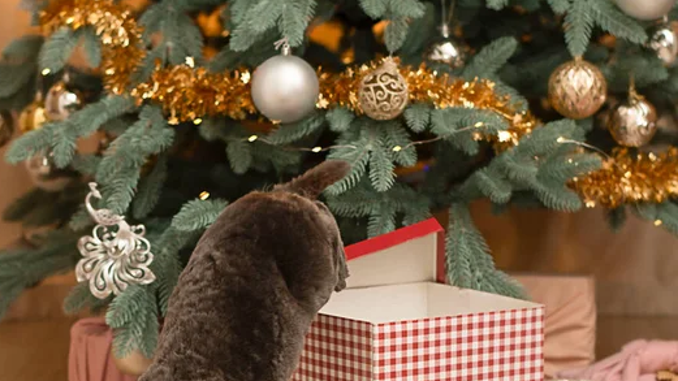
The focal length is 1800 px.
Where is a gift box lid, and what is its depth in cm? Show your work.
Position in the image: (398, 256)
Edges: (349, 268), (444, 245)
Apparent size = √((444 - 349)² + (268 - 245)²) = 98 px
Physical size ≈ 11.2 cm
Distance = focal length × physical size / apparent size = 1800 × 11.2 / 98 = 205.7 cm
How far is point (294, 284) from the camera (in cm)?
177.0
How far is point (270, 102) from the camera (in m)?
2.04
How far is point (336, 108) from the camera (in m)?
2.10
